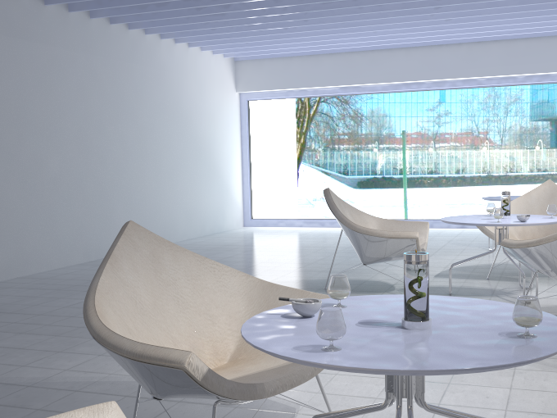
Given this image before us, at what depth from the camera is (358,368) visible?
1.45 meters

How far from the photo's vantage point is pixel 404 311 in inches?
70.7

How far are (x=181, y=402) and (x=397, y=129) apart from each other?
30.8ft

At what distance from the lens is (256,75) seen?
10674mm

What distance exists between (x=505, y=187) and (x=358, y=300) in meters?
9.65

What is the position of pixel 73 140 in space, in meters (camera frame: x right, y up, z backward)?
(-2.02, 0.67, -7.21)

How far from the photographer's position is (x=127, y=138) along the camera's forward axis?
810cm

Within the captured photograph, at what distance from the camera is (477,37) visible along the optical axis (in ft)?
30.1

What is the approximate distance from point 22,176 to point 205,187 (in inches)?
141

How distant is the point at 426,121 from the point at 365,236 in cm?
707

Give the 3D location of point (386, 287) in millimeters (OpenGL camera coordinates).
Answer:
(812, -590, -5439)

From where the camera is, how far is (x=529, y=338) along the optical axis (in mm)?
1646

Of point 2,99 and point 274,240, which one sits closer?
point 2,99

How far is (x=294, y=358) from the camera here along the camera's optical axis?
1.54 metres

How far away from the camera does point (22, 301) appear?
527cm

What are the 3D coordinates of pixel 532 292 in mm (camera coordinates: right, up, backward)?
(1795, -587, -5078)

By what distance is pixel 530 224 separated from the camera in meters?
4.54

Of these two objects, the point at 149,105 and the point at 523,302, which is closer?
the point at 523,302

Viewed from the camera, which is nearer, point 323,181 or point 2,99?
point 2,99

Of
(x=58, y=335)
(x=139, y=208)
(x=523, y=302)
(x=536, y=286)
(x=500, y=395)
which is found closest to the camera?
(x=523, y=302)

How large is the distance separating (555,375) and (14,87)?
17.0 feet

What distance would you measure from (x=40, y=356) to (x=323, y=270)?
10.3 ft

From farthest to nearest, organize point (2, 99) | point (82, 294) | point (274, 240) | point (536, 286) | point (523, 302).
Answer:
point (274, 240), point (2, 99), point (82, 294), point (536, 286), point (523, 302)
